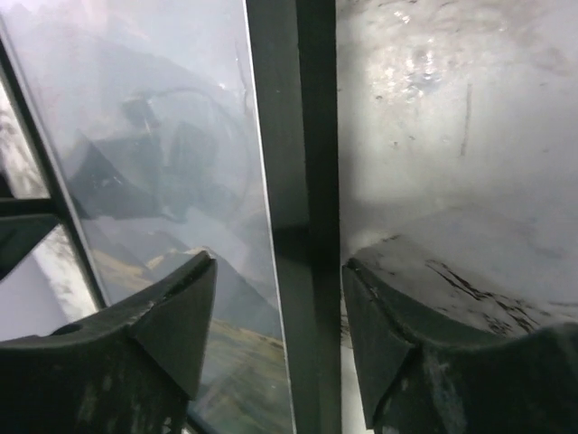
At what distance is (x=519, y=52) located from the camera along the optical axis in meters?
0.086

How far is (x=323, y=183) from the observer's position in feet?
0.423

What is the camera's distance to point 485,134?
0.320 ft

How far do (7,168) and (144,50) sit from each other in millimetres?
509

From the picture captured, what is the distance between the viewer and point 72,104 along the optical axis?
10.71 inches

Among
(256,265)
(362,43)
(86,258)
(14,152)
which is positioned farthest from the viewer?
(14,152)

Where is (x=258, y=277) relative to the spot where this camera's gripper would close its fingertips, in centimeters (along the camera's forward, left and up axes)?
(4.4, 1.2, -1.2)

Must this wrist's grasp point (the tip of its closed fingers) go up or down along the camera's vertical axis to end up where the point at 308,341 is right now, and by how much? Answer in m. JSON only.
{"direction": "down", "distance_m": 0.035}

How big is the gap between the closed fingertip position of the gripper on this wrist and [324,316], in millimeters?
31

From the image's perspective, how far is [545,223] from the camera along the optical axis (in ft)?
0.318

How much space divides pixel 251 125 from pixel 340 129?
4.3 cm

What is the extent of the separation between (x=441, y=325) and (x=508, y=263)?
46 mm

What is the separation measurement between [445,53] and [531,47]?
20 millimetres

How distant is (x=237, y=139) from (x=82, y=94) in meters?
0.167

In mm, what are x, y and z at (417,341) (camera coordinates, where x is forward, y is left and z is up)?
(65, -23, -22)

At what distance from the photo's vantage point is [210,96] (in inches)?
6.31

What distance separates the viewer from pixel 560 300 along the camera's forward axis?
10.2 centimetres

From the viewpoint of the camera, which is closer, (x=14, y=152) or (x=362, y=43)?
(x=362, y=43)

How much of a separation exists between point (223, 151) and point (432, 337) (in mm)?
131

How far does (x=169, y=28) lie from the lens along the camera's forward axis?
0.161 meters

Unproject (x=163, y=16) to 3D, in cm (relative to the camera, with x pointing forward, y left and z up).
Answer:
(16.0, 5.9, 9.3)

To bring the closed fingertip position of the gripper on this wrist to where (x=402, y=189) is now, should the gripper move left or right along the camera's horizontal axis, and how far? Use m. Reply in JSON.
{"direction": "right", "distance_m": 0.044}

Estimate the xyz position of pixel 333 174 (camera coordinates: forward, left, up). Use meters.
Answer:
(0.131, -0.015, 0.017)

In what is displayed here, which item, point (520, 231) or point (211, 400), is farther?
point (211, 400)

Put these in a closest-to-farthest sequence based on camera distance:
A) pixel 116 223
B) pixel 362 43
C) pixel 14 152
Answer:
pixel 362 43, pixel 116 223, pixel 14 152

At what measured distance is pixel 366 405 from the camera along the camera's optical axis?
100mm

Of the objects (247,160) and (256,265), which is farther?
(256,265)
